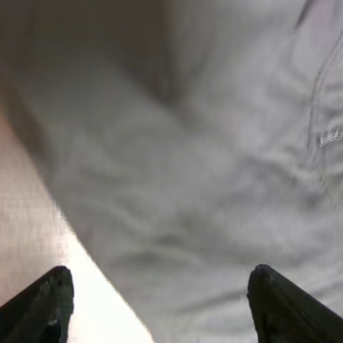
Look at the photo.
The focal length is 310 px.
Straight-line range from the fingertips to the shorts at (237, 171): 4.6 inches.
